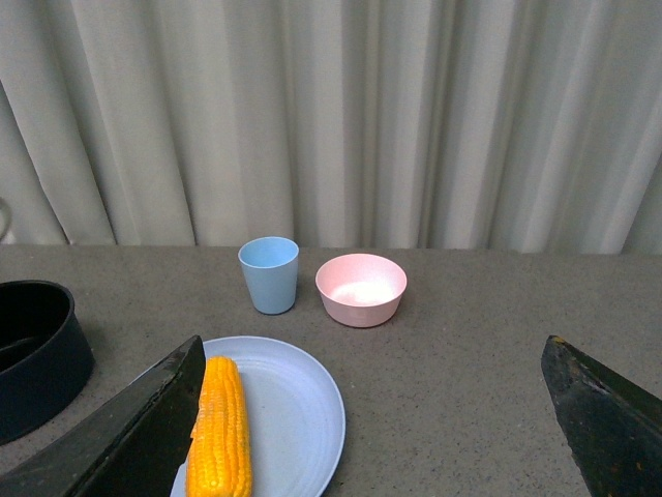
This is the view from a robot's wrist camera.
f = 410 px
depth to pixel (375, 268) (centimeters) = 59.8
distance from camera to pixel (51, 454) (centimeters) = 6.3
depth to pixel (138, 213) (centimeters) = 67.5
